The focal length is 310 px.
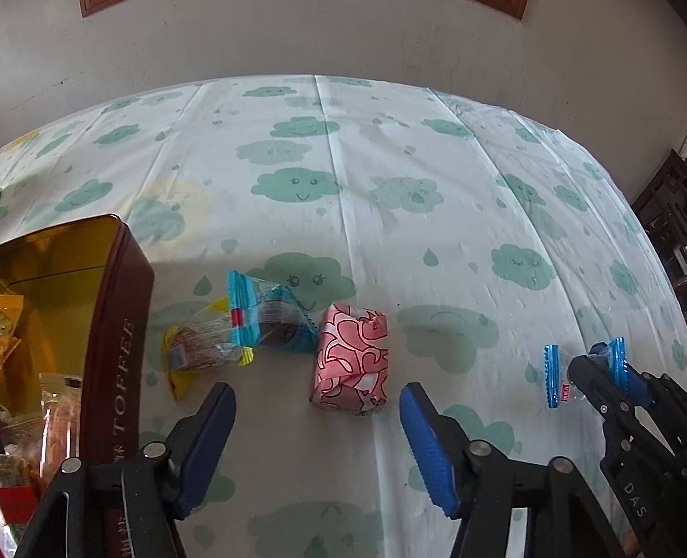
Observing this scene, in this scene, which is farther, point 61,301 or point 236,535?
point 61,301

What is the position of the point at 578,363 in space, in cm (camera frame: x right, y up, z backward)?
(14.4, -4.6, -14.1)

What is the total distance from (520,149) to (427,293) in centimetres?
32.1

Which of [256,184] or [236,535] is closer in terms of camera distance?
[236,535]

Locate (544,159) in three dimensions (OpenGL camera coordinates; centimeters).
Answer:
(29.9, 18.3, -36.0)

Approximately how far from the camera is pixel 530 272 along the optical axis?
22.0 cm

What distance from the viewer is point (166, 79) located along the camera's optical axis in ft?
2.648

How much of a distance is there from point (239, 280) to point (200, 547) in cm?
13.8

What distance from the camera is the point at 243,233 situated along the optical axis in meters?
0.202

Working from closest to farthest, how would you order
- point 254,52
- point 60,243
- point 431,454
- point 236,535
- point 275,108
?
1. point 431,454
2. point 236,535
3. point 60,243
4. point 275,108
5. point 254,52

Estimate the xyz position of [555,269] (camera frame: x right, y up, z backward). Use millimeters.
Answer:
(190, 14, -229)

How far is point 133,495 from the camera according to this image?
0.044m

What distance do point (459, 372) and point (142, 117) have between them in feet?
1.458

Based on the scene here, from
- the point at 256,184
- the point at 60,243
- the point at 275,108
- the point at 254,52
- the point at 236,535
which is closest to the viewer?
the point at 236,535

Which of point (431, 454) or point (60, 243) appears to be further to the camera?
point (60, 243)

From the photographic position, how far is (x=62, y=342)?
0.136 metres

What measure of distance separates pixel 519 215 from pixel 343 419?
0.810 feet

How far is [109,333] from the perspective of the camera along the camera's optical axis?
111 millimetres

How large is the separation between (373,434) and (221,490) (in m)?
0.082

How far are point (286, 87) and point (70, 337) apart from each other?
1.261 ft

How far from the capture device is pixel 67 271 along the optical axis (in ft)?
0.532

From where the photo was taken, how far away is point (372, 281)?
0.630 feet

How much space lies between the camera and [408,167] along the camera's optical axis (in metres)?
0.270
